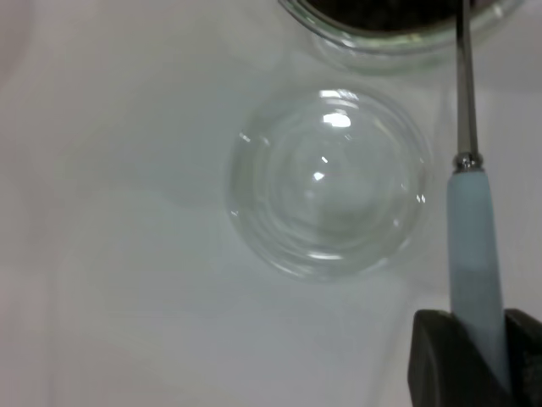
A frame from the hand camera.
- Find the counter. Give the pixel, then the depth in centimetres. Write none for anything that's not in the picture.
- (128,255), 25.6cm
